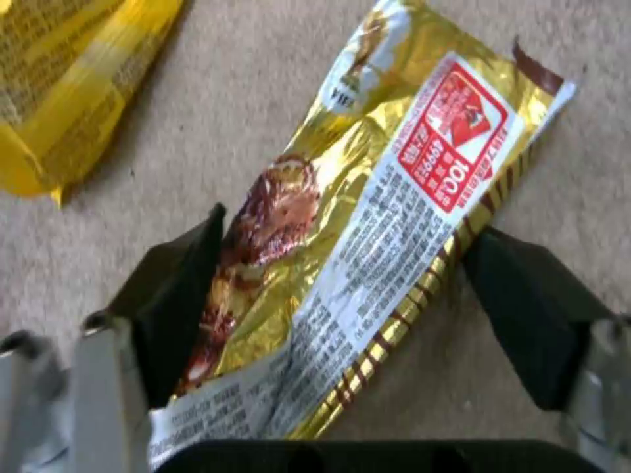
Depth estimate for the gold wrapper at (368, 216), please.
(a) 5.0 cm
(b) 10.8 cm
=> (b)
How much distance separates the camera from the surface at (367, 338)?
(a) 10.2 cm
(b) 22.1 cm
(c) 15.0 cm
(d) 32.4 cm
=> (a)
Depth check: is the surface at (464, 179) in front of the surface at (59, 122) from the camera's point of view?
(a) No
(b) Yes
=> (b)
Quick one: depth of the surface at (436, 73)?
(a) 6.4 cm
(b) 3.8 cm
(c) 2.2 cm
(d) 10.9 cm
=> (d)
Judge whether the surface at (553, 69) lies more than 7 cm away from the camera.
(a) No
(b) Yes
=> (b)
What distance separates the surface at (489, 348) from the camera?
(a) 112.9 cm
(b) 52.0 cm
(c) 11.0 cm
(d) 23.9 cm
=> (c)
